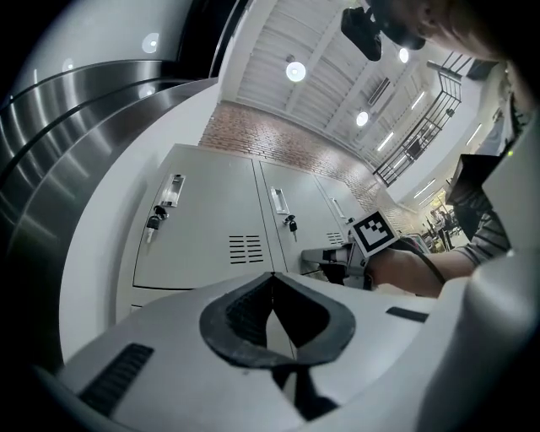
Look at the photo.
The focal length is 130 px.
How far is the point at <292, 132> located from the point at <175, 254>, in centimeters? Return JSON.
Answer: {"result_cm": 300.7}
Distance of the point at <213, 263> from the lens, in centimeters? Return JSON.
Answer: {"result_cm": 20.7}
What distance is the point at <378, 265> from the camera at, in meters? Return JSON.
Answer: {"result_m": 0.169}
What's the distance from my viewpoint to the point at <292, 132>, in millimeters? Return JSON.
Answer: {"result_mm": 2481}
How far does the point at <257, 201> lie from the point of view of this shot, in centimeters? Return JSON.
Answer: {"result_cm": 34.1}
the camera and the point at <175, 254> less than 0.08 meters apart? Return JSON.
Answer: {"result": false}
